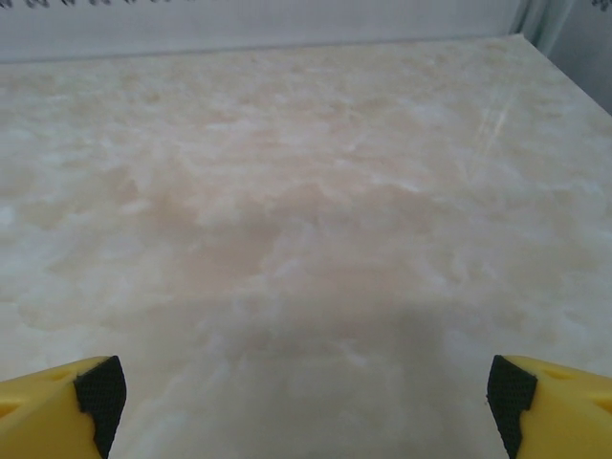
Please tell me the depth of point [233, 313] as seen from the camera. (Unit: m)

0.188

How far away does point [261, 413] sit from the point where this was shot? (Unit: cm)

15.7

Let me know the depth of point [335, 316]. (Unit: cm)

18.6

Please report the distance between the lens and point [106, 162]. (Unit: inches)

10.5

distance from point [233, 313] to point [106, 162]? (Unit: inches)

6.3

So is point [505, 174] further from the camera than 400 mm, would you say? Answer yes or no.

no

